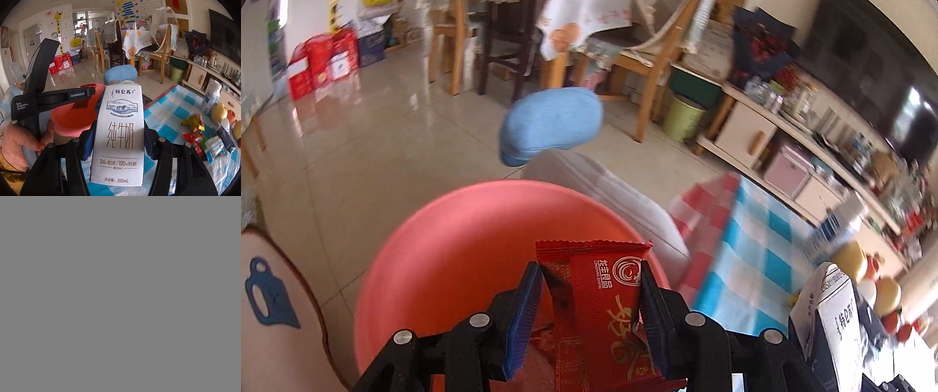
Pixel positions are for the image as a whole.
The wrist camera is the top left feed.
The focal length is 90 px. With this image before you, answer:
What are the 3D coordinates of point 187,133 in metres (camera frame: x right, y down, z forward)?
(0.197, 0.101, 0.196)

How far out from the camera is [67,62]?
2.315m

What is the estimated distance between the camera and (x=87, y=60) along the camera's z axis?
9.165 ft

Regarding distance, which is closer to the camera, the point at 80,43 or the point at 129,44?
the point at 129,44

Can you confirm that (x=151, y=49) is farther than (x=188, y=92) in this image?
Yes

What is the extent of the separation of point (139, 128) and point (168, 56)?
60.32 inches

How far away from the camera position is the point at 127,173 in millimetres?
63

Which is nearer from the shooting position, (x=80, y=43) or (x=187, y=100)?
(x=187, y=100)

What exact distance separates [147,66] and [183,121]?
1.641 metres

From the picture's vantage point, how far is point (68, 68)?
2.309m

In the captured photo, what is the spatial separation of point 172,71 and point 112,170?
158.5 cm

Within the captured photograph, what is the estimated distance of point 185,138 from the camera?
0.586ft

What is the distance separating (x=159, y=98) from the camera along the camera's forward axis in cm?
33.3

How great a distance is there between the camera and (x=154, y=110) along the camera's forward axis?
0.926 feet

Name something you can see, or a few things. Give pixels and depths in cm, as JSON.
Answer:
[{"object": "cream cabinet", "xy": [196, 75], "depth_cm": 91.9}, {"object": "draped dining table", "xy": [135, 40], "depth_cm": 103.7}]

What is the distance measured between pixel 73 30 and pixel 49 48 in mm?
3394

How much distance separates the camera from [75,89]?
111 mm

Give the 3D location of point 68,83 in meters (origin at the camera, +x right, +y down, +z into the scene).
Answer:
(-0.953, -0.273, 1.532)
